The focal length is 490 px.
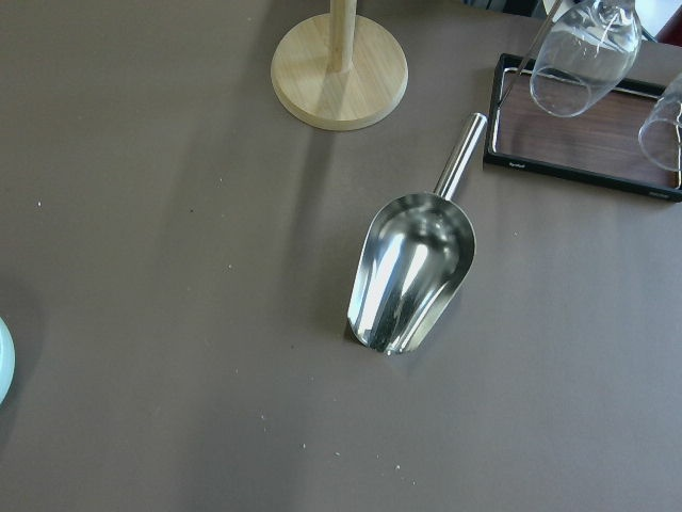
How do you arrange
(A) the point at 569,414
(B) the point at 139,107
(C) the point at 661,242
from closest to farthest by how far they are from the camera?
1. (A) the point at 569,414
2. (C) the point at 661,242
3. (B) the point at 139,107

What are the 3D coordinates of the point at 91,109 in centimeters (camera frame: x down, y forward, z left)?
(-15.4, 52.4, 26.8)

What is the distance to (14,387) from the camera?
0.43m

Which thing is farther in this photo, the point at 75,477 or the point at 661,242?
the point at 661,242

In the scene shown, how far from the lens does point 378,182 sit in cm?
50.5

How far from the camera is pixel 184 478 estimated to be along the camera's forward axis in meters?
0.41

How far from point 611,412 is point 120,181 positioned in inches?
20.13

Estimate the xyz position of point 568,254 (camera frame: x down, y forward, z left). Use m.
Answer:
(0.000, 0.483, -0.222)

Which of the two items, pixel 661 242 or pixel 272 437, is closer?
pixel 272 437

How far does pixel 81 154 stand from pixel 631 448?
1.937 feet

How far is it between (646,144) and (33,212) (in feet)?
2.00

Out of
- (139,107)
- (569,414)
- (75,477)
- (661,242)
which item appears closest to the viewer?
(75,477)

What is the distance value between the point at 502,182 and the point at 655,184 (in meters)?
0.15

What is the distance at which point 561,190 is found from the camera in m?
0.51

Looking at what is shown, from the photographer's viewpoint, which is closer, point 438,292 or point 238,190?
point 438,292

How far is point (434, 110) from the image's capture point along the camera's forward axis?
537mm

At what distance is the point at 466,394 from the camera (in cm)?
43.7

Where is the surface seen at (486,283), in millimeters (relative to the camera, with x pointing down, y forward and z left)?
(28, 471, -138)

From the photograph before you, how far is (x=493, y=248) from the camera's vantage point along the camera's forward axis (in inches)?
19.05

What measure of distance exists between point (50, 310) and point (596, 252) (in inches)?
20.52

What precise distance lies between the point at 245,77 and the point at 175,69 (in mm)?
78

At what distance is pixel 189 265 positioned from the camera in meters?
0.47

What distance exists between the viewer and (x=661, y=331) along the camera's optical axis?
0.46 m
